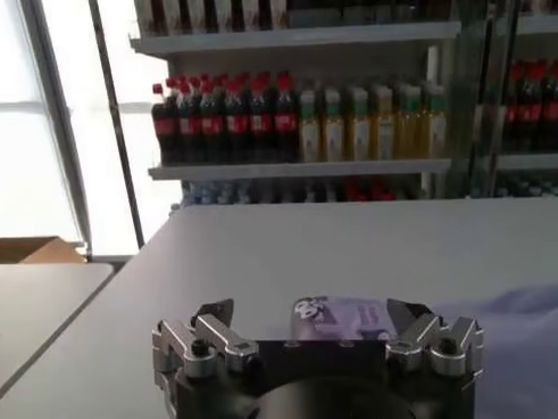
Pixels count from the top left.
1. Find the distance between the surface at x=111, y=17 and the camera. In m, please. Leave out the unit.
1.61
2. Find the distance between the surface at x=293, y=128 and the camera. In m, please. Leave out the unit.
1.08
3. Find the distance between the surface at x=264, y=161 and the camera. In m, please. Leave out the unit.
1.12
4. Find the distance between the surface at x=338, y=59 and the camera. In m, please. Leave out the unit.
1.33
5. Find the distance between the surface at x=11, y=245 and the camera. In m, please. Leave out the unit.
1.98
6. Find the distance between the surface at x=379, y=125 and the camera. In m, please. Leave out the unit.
1.06
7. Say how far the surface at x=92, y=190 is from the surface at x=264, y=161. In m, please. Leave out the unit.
1.22
